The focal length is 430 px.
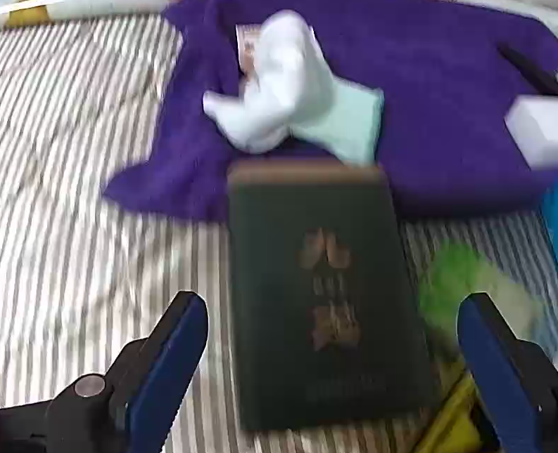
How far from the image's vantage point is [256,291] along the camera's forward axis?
17.1cm

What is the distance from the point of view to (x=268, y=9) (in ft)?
1.068

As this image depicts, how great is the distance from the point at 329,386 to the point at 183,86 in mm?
198

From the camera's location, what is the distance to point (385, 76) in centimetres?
32.1

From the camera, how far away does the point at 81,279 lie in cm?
23.0

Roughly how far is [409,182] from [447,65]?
172 millimetres

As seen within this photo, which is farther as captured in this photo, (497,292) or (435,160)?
(435,160)

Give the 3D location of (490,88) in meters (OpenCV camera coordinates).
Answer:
(0.182, -0.118, 0.328)

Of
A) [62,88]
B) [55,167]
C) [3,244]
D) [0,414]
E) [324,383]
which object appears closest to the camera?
[0,414]

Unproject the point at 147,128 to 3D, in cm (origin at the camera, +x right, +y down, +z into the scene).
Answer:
(-9.2, -6.6, 28.5)

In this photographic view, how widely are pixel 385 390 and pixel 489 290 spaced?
0.327 ft

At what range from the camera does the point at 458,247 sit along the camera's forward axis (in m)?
0.231

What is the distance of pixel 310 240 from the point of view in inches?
7.18

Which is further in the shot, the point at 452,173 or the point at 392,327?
the point at 452,173

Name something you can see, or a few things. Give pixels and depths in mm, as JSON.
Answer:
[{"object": "mint green cloth", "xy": [347, 121], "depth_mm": 272}, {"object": "black strap", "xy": [544, 79], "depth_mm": 316}, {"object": "striped bed cover", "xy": [10, 206], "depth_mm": 247}, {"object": "dark green book", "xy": [323, 297], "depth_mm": 170}]

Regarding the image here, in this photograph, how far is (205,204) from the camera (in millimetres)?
228

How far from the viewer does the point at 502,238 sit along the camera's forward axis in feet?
0.869

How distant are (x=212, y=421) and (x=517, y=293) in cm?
17.7
